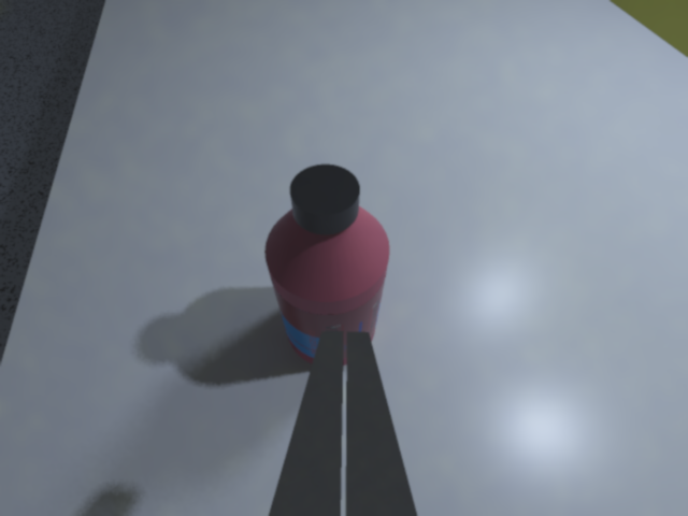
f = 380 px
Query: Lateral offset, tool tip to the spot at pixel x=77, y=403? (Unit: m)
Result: left 0.172 metres
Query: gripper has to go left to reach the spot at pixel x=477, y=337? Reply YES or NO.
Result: NO
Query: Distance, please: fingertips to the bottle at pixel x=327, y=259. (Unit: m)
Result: 0.062 metres
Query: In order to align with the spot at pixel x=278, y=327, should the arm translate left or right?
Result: left
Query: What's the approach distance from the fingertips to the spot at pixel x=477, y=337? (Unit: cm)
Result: 13.0 centimetres
